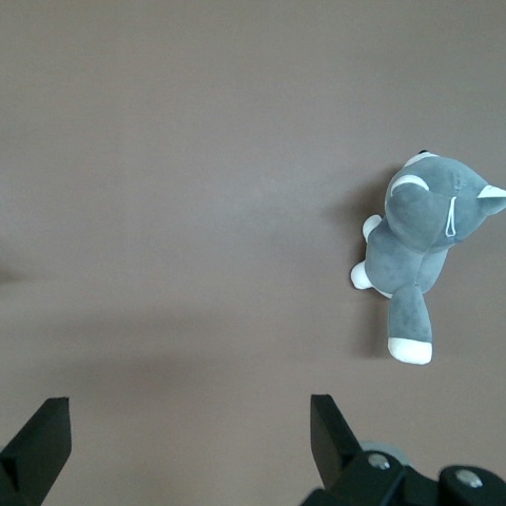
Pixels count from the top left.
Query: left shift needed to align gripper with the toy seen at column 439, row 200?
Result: No
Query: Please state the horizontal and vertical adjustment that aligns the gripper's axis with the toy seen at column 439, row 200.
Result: To center the toy seen at column 439, row 200 on the tool axis, the gripper moves 26.8cm right and 8.6cm up.
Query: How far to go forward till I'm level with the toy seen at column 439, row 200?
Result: The fingertips would come level with the toy seen at column 439, row 200 after a forward move of 31.1cm.
